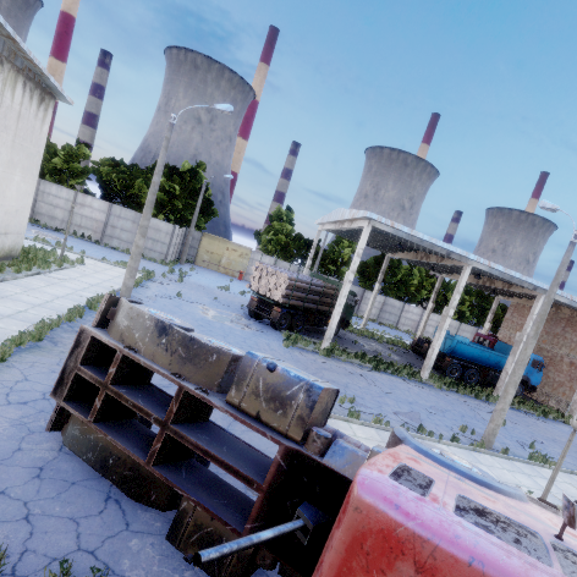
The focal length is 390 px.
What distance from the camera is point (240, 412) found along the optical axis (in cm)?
578

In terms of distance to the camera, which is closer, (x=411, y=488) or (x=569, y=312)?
(x=411, y=488)

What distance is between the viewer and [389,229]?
22162 millimetres

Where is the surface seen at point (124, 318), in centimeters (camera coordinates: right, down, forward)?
(-290, 59, 733)

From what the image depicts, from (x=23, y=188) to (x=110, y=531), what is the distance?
1902cm

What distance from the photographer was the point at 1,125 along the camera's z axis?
17.3 metres

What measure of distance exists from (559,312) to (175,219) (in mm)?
36044

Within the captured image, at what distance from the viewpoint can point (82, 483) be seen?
6532mm

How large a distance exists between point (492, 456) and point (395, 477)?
1273 cm

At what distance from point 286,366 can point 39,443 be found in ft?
16.0

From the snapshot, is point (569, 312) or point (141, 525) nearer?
point (141, 525)

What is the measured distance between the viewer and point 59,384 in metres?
7.31

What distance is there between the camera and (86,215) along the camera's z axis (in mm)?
37164

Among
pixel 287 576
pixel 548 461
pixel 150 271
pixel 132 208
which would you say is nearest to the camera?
pixel 287 576

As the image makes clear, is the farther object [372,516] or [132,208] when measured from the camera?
[132,208]

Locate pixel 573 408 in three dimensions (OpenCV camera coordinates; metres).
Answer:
(21.18, 8.92, 26.20)

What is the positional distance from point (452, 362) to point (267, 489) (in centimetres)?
2507

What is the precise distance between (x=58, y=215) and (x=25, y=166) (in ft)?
62.0

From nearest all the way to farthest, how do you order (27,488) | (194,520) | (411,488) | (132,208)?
(411,488)
(194,520)
(27,488)
(132,208)

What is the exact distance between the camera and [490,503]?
10.6 feet

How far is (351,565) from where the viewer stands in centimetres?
254

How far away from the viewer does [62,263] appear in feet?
74.0

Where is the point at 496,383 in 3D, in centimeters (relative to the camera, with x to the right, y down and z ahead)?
(1568, 714, 2730)
